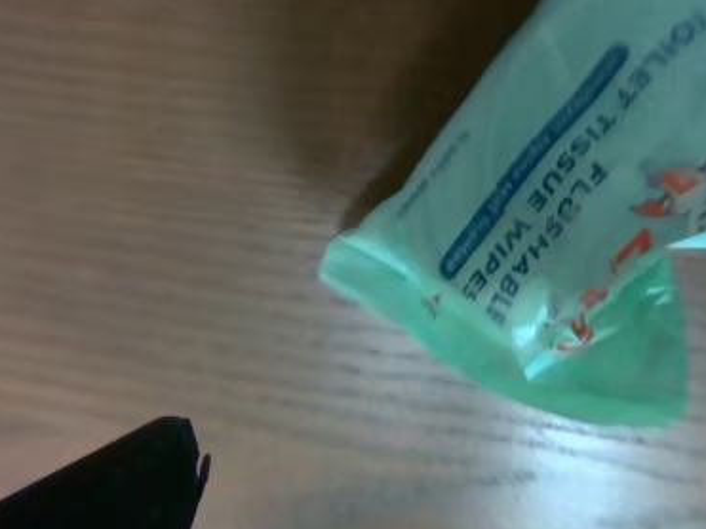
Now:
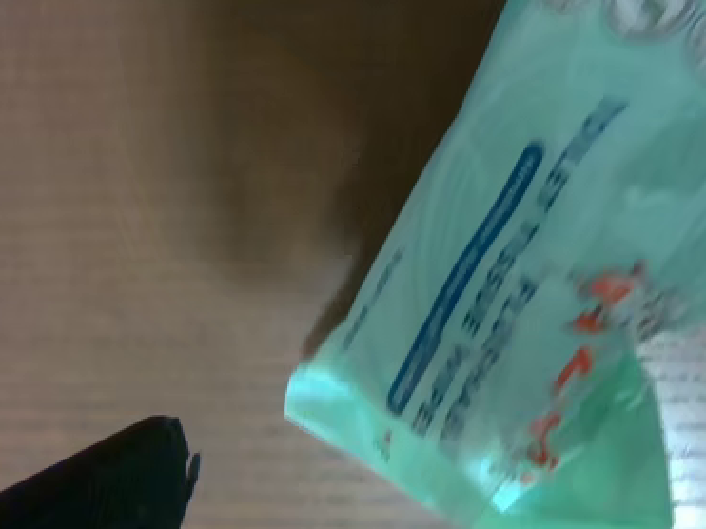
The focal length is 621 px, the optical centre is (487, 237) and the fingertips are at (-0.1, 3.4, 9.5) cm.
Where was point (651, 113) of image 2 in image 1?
out of view
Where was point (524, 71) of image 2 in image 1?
out of view
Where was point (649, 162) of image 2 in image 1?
out of view
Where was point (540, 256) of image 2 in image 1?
[614, 146]
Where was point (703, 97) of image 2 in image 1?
out of view
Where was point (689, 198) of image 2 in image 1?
out of view
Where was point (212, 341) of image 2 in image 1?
[252, 202]
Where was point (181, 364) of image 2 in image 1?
[219, 221]
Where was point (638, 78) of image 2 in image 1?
out of view
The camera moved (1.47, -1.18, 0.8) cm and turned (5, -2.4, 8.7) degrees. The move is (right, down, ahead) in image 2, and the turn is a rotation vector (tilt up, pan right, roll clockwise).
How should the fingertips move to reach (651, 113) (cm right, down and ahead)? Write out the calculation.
Same point in image 1: out of view, so can't triangulate
Depth ≈ 8.8 cm
Right of the camera = (x − centre x) × depth / focal length = (651 − 487) × 8.8 / 621 = 2.3 cm
Down from the camera = (y − centre y) × depth / focal length = (113 − 237) × 8.8 / 621 = -1.8 cm
Offset = (right, down, depth) − fingertips = (2.3, -1.8, 8.8) − (-0.1, 3.4, 9.5) = (2.4, -5.2, -0.7) cm
Is that point where the fingertips would close? no
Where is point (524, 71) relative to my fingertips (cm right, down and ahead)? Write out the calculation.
Same point in image 1: out of view, so can't triangulate
Depth ≈ 10.3 cm
Right of the camera = (x − centre x) × depth / focal length = (524 − 487) × 10.3 / 621 = 0.6 cm
Down from the camera = (y − centre y) × depth / focal length = (71 − 237) × 10.3 / 621 = -2.8 cm
Offset = (right, down, depth) − fingertips = (0.6, -2.8, 10.3) − (-0.1, 3.4, 9.5) = (0.7, -6.2, 0.8) cm
Is that point where the fingertips would close? no
